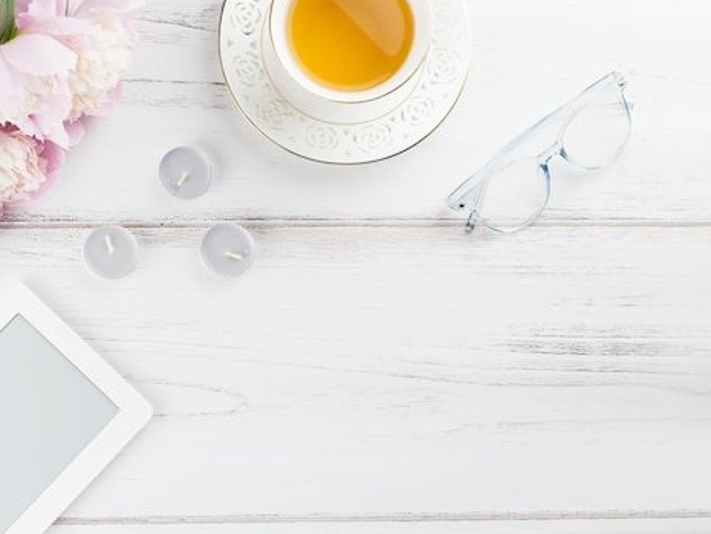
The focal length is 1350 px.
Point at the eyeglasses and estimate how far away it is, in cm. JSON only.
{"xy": [531, 173], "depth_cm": 90.5}
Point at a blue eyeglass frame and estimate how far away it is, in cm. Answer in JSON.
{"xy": [543, 158], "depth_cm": 89.9}
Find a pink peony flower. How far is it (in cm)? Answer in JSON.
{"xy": [83, 26], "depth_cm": 77.2}
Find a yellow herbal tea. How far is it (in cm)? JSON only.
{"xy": [350, 28], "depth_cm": 86.9}
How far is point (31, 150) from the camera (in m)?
0.837
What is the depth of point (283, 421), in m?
0.903
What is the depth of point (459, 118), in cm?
91.2
